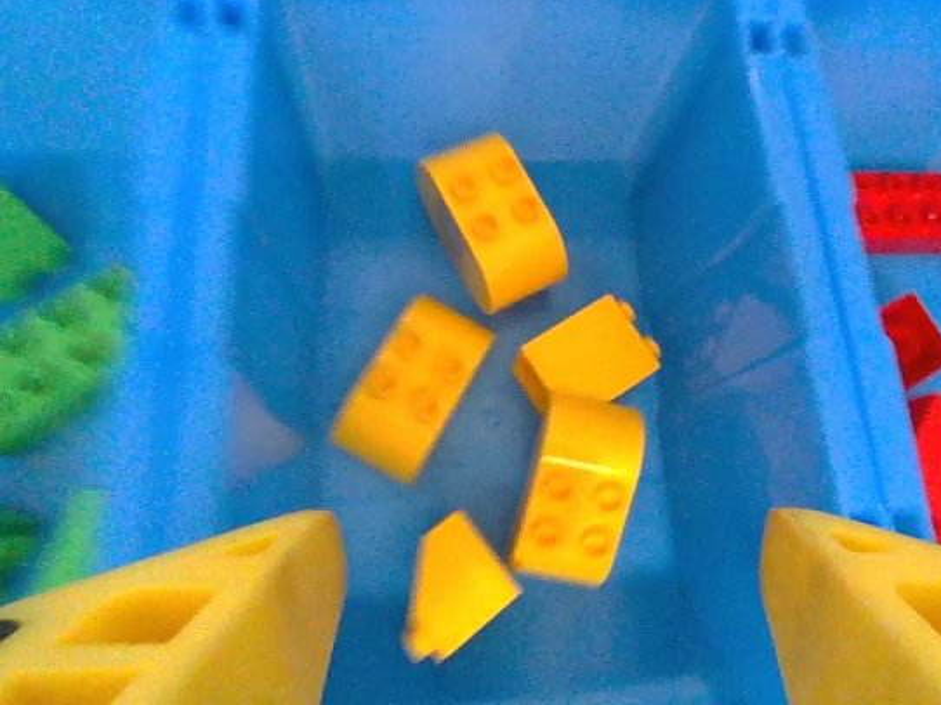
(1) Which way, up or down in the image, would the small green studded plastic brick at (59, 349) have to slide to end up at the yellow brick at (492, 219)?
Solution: Up
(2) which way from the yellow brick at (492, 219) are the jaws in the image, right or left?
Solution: Right
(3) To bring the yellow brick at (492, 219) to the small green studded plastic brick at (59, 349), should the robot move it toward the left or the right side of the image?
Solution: Left
